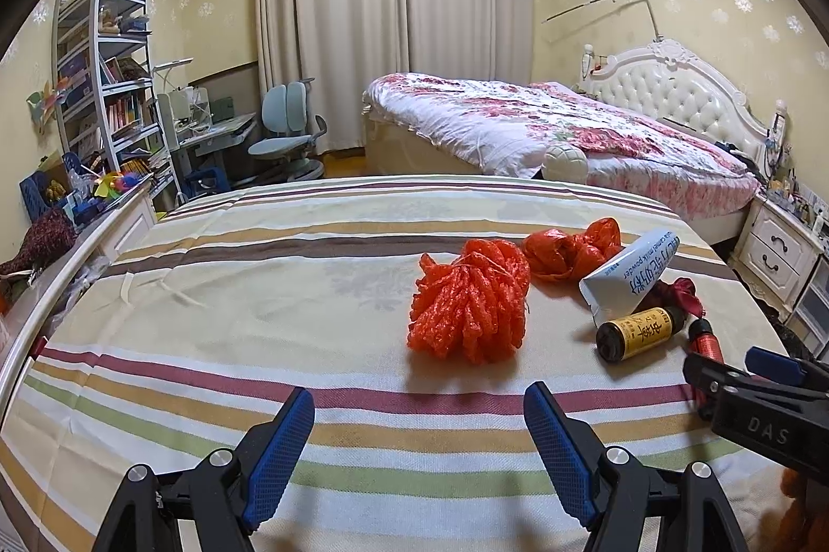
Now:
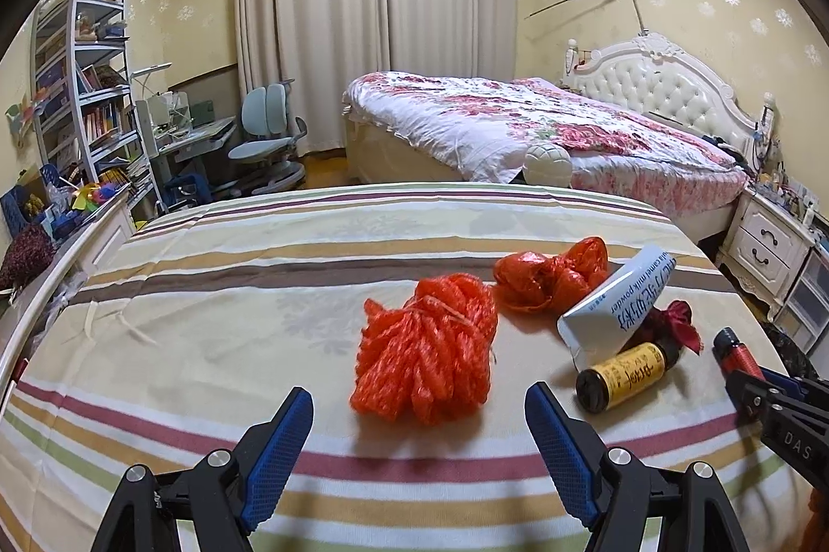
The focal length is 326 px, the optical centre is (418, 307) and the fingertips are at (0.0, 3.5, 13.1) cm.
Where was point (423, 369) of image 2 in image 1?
[474, 308]
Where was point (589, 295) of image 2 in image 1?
[605, 263]
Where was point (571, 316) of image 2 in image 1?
[590, 279]
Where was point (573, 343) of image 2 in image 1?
[593, 301]
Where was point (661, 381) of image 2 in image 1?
[669, 342]
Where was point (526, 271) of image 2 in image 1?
[551, 244]
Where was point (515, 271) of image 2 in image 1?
[541, 245]
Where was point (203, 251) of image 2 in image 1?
[245, 227]
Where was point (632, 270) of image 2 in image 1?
[641, 244]
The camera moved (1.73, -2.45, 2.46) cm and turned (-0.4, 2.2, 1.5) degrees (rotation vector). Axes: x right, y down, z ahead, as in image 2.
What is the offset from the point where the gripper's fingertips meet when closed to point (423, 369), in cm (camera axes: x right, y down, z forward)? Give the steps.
In image 1: (474, 308)
Lens distortion: small
With the camera's turn undone = (474, 308) rotated by (0.4, -2.2, -1.5) degrees = (461, 304)
Shift in y = 304 - 369 = -65 px
Pixels from centre = 304 - 307 = -3 px
Depth = (focal length * move down - pixels from centre * move ahead) / shift = (326 * (-2.45) - (-3) * 2.46) / (-65) = (-798.7 - (-7.38)) / (-65) = -791.32 / (-65) = 12.2 cm
Right of the camera = (x - centre x) * depth / focal length = (423 - 418) * 12.2 / 326 = 0.2 cm
Down from the camera = (y - centre y) * depth / focal length = (369 - 307) * 12.2 / 326 = 2.3 cm
From the fingertips = (right, down, depth) - fingertips = (0.2, 2.3, 12.2) - (0.0, 3.5, 13.1) = (0.2, -1.2, -0.9) cm
Between the fingers? maybe
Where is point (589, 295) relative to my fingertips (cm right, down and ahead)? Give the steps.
In image 1: (605, 263)
Lens distortion: too large to triangulate
Depth by eye ~ 15.4 cm
Right of the camera ~ 9.0 cm
Down from the camera ~ -0.6 cm
From the fingertips = (right, down, depth) - fingertips = (9.0, -0.6, 15.4) - (0.0, 3.5, 13.1) = (9.0, -4.1, 2.3) cm
Between the fingers? no
